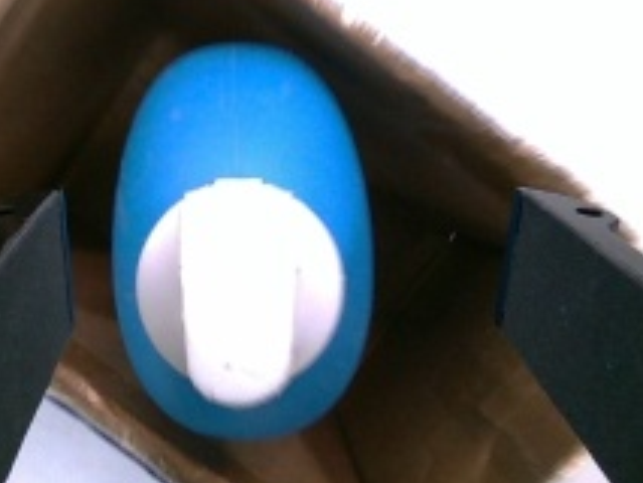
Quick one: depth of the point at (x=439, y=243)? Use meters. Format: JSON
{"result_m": 0.293}
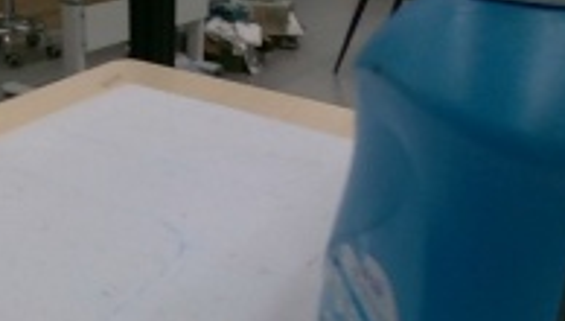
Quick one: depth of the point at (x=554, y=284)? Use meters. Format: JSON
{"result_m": 0.130}
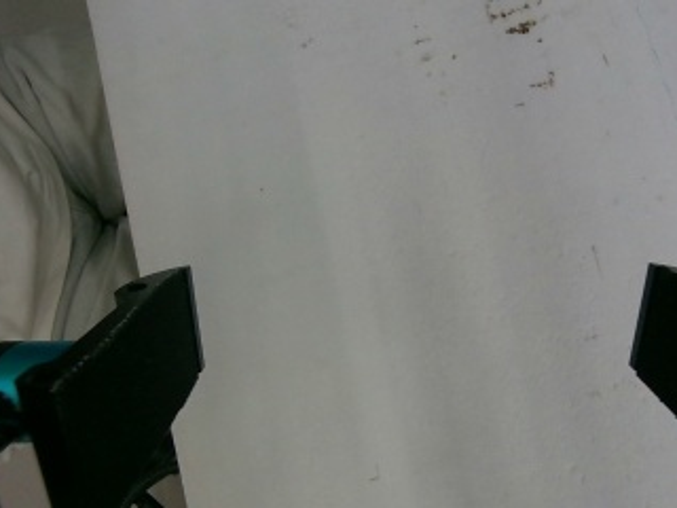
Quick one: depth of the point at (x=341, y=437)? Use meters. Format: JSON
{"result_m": 0.237}
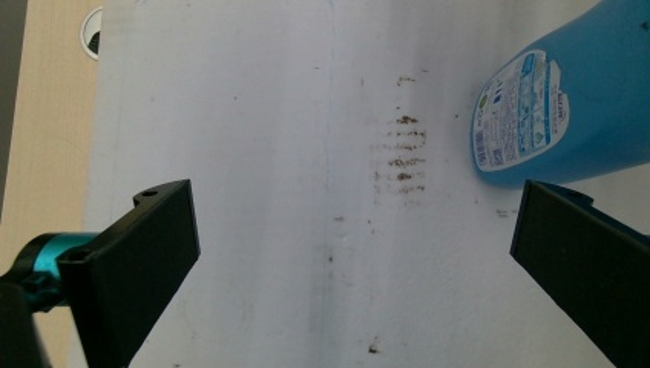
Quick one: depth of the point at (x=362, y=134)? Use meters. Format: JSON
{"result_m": 0.269}
